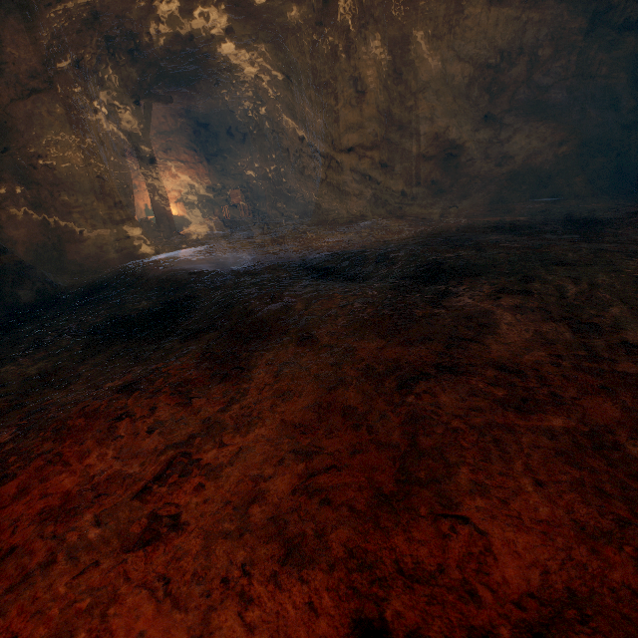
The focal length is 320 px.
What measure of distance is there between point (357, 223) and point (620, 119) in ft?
23.6

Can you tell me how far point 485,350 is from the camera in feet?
5.56

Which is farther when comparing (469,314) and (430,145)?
(430,145)

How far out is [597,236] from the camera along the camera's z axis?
147 inches

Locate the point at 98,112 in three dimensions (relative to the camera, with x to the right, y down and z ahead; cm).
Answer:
(-493, -462, 712)

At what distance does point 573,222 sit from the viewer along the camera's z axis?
16.1ft

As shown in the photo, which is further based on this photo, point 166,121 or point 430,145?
point 166,121

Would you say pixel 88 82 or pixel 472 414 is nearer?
pixel 472 414

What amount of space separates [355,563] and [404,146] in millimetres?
8676

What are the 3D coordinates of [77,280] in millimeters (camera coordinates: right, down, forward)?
(-4248, -674, 5605)

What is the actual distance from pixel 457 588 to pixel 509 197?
8.77 meters

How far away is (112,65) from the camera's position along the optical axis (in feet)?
25.4

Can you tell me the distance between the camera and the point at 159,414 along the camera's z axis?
1.52 meters

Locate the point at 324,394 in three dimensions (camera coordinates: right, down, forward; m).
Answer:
(0.03, 0.35, 1.50)

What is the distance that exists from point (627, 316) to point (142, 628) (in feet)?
8.39

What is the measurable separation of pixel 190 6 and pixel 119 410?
27.0 ft

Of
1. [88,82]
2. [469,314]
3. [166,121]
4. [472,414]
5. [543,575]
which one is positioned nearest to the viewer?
[543,575]

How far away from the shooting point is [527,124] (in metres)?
8.01

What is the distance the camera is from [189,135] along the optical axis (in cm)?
1400

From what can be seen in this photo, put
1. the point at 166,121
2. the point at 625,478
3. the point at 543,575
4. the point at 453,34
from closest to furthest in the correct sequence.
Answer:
the point at 543,575
the point at 625,478
the point at 453,34
the point at 166,121

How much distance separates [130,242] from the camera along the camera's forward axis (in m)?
6.93

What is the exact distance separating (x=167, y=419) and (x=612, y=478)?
1.69m

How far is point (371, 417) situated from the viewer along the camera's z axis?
4.37 ft
